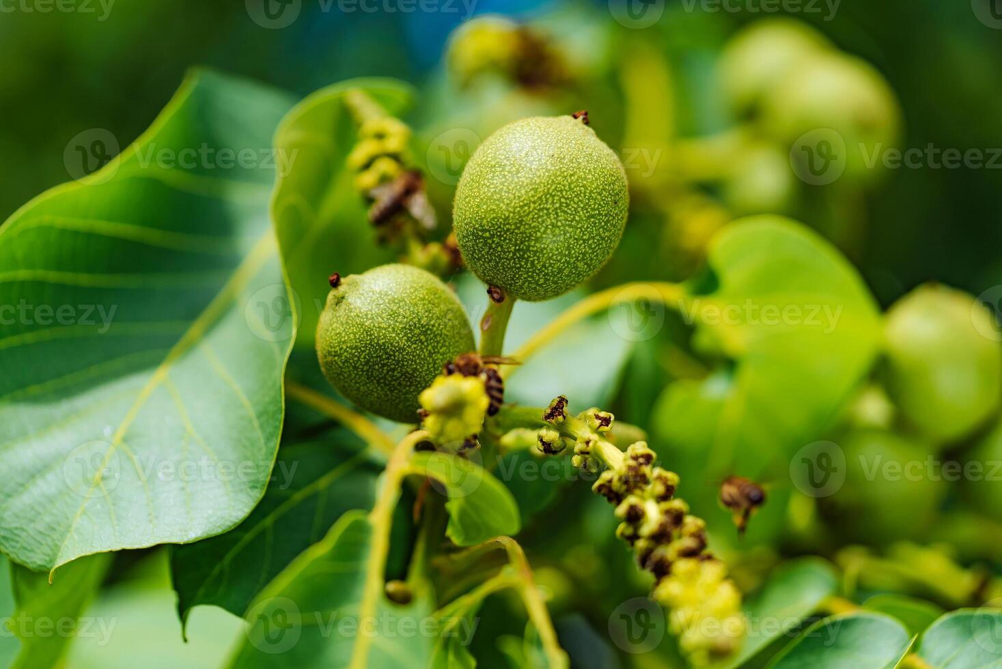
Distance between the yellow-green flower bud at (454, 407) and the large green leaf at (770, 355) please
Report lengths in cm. approx. 11.8 cm
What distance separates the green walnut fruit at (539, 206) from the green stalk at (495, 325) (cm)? approx. 2.6 cm
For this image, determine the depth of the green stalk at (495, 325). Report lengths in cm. approx. 25.9 cm
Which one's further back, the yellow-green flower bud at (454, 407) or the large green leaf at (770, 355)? the large green leaf
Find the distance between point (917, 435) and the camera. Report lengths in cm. approx. 34.8 cm
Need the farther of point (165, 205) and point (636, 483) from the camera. point (165, 205)
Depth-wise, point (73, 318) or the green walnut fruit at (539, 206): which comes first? the green walnut fruit at (539, 206)
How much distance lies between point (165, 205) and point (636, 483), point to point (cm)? approx. 14.4 cm
